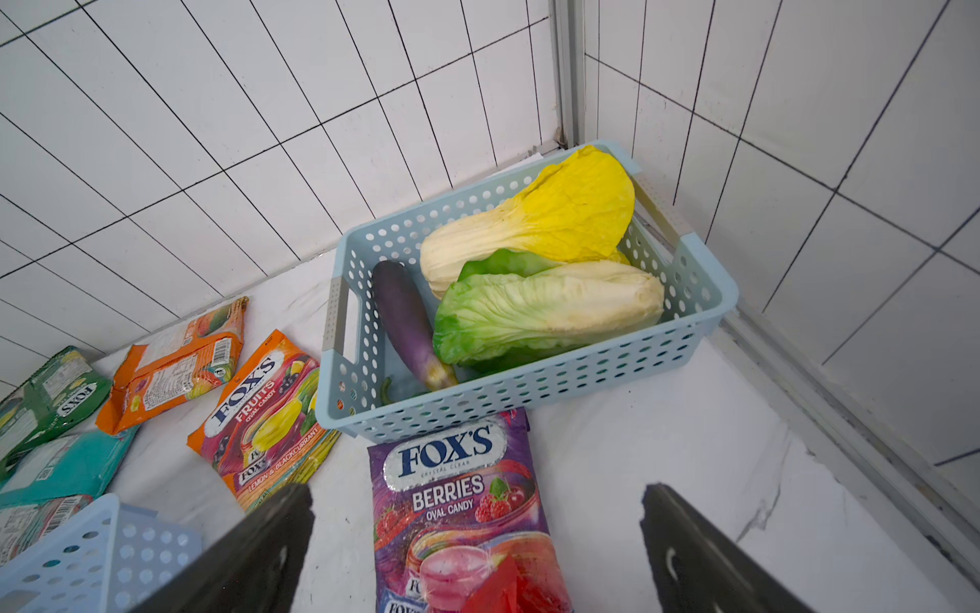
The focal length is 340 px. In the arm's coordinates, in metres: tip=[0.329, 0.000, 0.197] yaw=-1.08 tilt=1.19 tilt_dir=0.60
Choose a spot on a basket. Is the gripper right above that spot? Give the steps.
Basket: at (658, 348)
Where the gripper would land: (545, 570)
Error right in the picture ≈ 0.097 m
Error up in the picture ≈ 0.113 m
Picture right, in the arm's axes = (cos(yaw), sin(yaw)) = (cos(-1.08), sin(-1.08)) = (0.471, -0.882)
Picture up, in the arm's axes = (-sin(yaw), cos(yaw)) = (0.882, 0.471)
Move = error right × picture right + error up × picture up = 0.097 × (0.471, -0.882) + 0.113 × (0.882, 0.471) = (0.145, -0.032) m
Goal = tip + move = (0.329, 0.000) + (0.145, -0.032) = (0.474, -0.032) m
Distance to move = √(0.145² + (-0.032)²) = 0.148 m
Lined up (within 0.02 m)? 0.148 ≥ 0.02, so no
